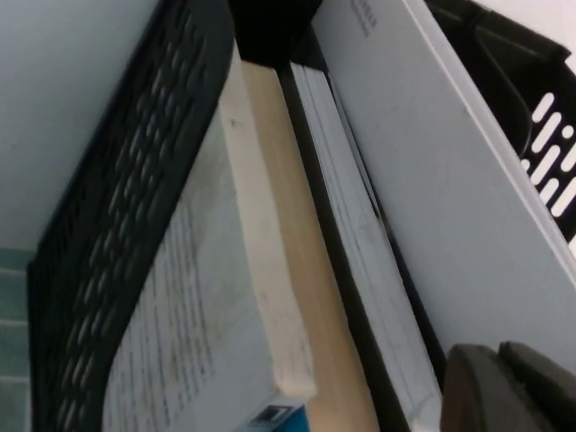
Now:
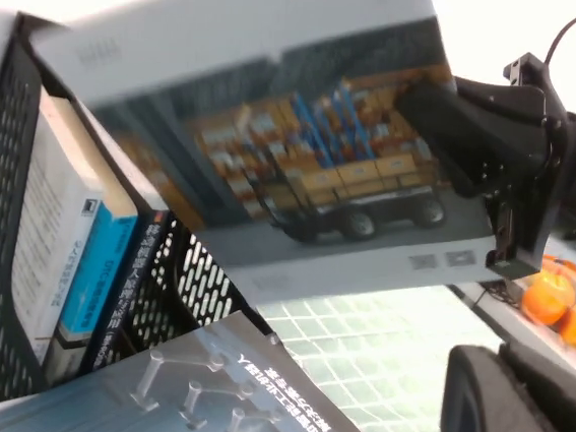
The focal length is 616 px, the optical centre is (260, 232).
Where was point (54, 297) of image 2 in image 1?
out of view
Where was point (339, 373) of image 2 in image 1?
out of view
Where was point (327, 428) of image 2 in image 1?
out of view
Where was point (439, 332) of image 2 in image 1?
out of view
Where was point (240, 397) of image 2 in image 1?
out of view
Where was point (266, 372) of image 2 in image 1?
out of view
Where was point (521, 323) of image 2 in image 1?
out of view
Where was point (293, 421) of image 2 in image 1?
out of view
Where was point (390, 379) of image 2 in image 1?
out of view
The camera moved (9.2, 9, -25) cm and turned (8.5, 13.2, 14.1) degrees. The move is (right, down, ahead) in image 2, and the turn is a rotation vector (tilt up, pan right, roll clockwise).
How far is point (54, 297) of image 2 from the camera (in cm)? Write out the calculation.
Same point in image 1: out of view, so can't triangulate
Estimated depth ≈ 43.6 cm
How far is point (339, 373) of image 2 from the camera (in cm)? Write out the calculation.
Same point in image 1: out of view, so can't triangulate
Estimated depth ≈ 76.8 cm
